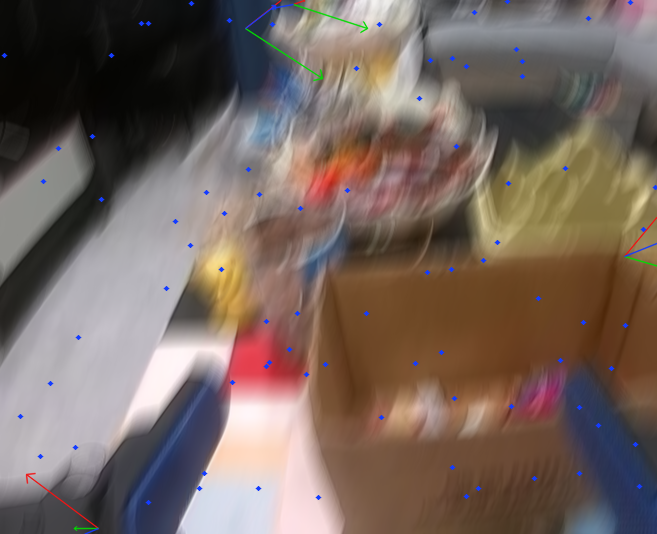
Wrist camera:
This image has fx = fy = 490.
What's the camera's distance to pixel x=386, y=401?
0.409 metres
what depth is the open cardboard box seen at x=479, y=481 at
0.250 metres
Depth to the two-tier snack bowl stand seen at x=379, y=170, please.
0.529 metres
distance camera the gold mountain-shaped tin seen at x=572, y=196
0.394 metres
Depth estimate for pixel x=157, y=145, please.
2.327 metres
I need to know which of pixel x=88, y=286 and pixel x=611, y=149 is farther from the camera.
pixel x=88, y=286
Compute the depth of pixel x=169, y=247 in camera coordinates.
1.504 metres
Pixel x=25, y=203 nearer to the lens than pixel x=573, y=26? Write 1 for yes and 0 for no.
1
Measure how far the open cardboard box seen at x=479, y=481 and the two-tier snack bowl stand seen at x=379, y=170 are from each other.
0.362 metres
